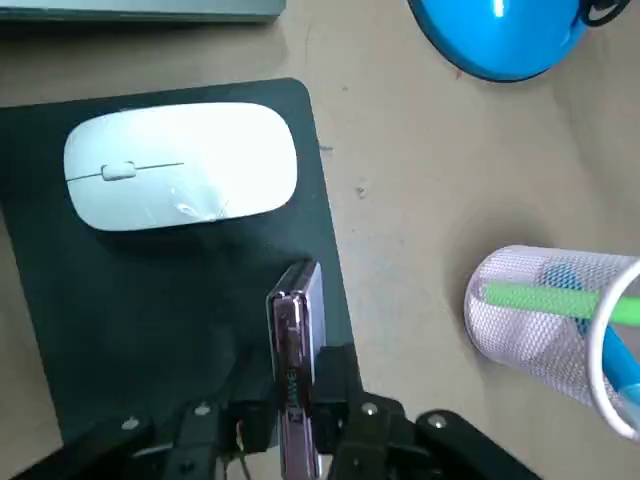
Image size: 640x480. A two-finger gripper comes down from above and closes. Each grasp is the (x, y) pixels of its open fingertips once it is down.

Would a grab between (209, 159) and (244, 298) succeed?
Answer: No

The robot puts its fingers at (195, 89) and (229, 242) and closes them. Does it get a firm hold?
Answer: Yes

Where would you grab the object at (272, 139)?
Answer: [[177, 93], [200, 244]]

